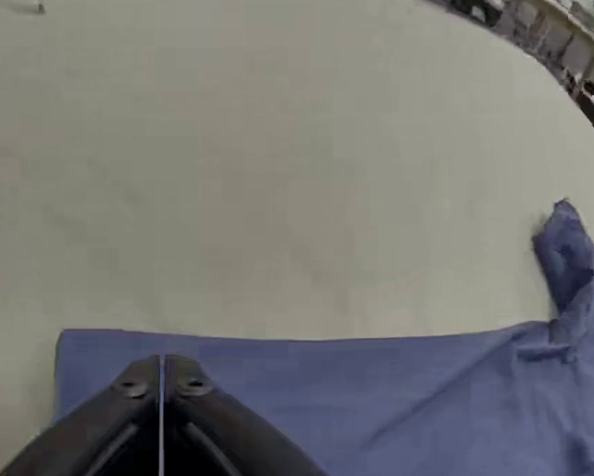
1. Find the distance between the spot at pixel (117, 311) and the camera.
202mm
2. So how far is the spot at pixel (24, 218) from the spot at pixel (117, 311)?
84mm
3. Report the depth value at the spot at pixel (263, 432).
80mm
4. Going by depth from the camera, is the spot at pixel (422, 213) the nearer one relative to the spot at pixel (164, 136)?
No
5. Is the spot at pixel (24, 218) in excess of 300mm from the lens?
No
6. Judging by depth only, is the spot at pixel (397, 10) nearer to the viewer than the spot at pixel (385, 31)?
No
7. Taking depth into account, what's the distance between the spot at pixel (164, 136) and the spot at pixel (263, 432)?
256mm
